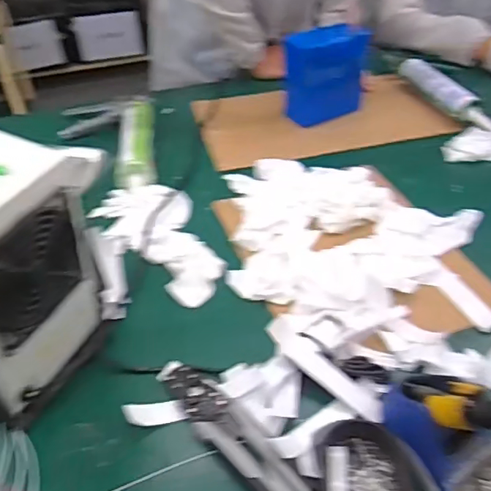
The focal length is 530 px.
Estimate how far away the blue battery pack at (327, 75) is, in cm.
95.2
